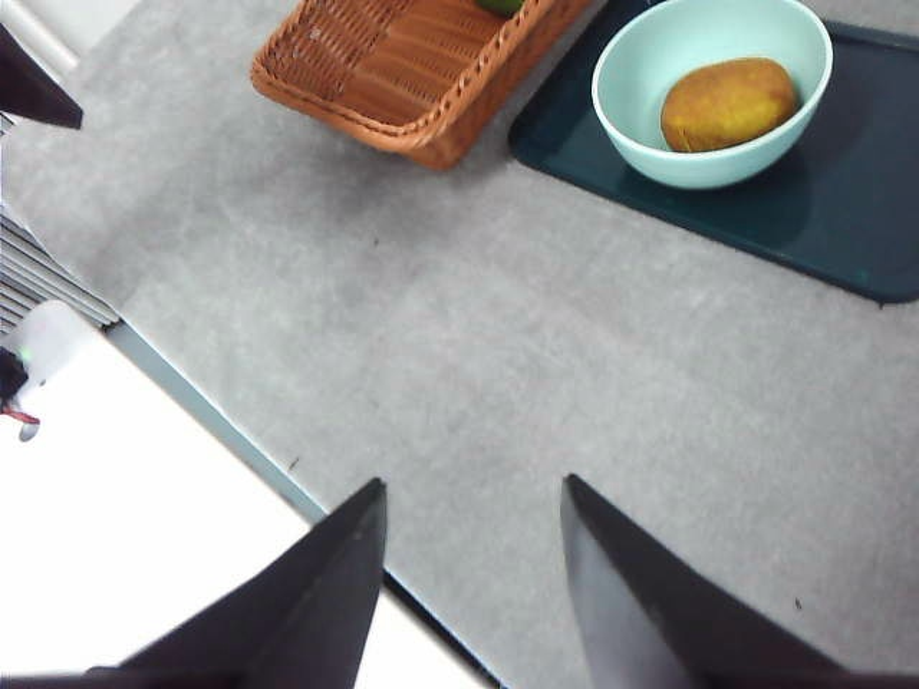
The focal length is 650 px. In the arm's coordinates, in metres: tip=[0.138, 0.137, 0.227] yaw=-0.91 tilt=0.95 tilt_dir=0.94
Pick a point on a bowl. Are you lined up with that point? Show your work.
Bowl: at (678, 36)
Going straight down, the gripper lands at: (636, 629)
Error right in the image ≈ 0.070 m
Error up in the image ≈ 0.314 m
Image right, in the arm's axes = (cos(yaw), sin(yaw)) = (cos(-0.91), sin(-0.91)) = (0.614, -0.790)
Image up, in the arm's axes = (-sin(yaw), cos(yaw)) = (0.790, 0.614)
Move = error right × image right + error up × image up = 0.070 × (0.614, -0.790) + 0.314 × (0.790, 0.614) = (0.291, 0.137) m
Goal = tip + move = (0.138, 0.137) + (0.291, 0.137) = (0.429, 0.274) m
Length of the move = √(0.291² + 0.137²) = 0.322 m
Lined up (within 0.02 m)? 0.322 ≥ 0.02, so no
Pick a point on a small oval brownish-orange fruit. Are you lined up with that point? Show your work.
Small oval brownish-orange fruit: at (725, 104)
Going straight down, the gripper lands at: (636, 629)
Error right in the image ≈ 0.084 m
Error up in the image ≈ 0.247 m
Image right, in the arm's axes = (cos(yaw), sin(yaw)) = (cos(-0.91), sin(-0.91)) = (0.614, -0.790)
Image up, in the arm's axes = (-sin(yaw), cos(yaw)) = (0.790, 0.614)
Move = error right × image right + error up × image up = 0.084 × (0.614, -0.790) + 0.247 × (0.790, 0.614) = (0.247, 0.085) m
Goal = tip + move = (0.138, 0.137) + (0.247, 0.085) = (0.385, 0.222) m
Length of the move = √(0.247² + 0.085²) = 0.261 m
Lined up (within 0.02 m)? 0.261 ≥ 0.02, so no
